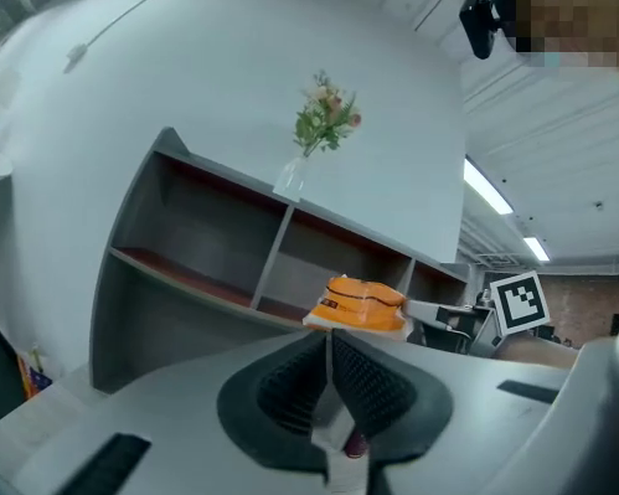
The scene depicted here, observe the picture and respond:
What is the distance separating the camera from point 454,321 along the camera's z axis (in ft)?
0.630

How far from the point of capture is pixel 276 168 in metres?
0.490

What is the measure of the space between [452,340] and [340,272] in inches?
13.30

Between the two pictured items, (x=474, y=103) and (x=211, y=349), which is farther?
(x=474, y=103)

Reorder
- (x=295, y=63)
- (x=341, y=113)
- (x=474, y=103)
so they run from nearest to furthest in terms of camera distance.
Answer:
(x=341, y=113) < (x=295, y=63) < (x=474, y=103)

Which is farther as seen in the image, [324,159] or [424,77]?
[424,77]

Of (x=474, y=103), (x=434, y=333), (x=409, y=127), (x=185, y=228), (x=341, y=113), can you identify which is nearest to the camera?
(x=434, y=333)

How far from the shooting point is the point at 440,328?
0.203m

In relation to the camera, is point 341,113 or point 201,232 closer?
point 341,113

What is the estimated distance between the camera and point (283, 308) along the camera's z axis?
0.422 meters

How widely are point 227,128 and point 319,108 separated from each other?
0.293 metres

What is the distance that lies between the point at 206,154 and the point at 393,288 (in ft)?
2.028

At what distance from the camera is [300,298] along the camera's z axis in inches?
19.14

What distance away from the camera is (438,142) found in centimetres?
64.3

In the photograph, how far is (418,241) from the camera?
58.5cm

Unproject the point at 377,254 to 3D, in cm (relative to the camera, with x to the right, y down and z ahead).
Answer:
(19.5, 2.3, 51.3)

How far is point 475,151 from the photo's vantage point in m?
1.482

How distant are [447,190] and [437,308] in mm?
666

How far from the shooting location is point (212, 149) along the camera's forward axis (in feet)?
1.503

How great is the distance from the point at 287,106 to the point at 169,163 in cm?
39.0

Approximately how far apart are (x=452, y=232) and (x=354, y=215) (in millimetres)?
457

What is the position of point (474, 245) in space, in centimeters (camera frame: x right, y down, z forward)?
(375.0, 0.0, 333.7)

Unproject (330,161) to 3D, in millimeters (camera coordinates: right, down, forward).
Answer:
(60, -257, 523)
